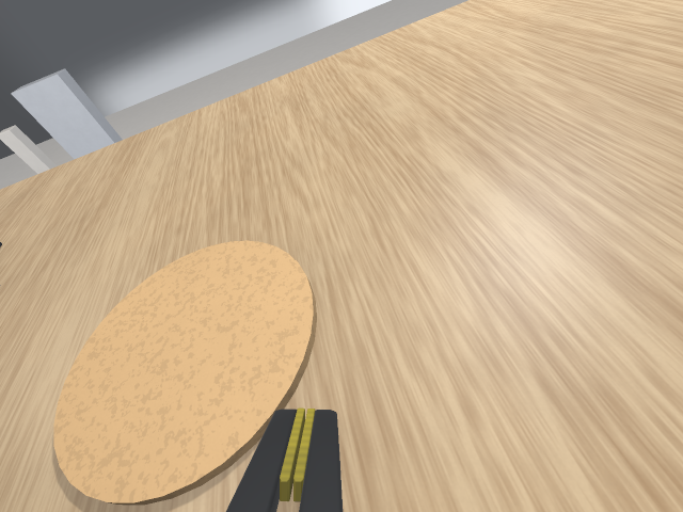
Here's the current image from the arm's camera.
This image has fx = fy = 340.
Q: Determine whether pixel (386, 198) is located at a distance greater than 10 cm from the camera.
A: yes
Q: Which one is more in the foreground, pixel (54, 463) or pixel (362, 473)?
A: pixel (362, 473)
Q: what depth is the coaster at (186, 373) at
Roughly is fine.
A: about 12 cm
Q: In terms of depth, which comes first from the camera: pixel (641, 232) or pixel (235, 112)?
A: pixel (641, 232)
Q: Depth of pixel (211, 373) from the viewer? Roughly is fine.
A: about 11 cm
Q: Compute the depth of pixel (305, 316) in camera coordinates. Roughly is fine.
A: about 12 cm
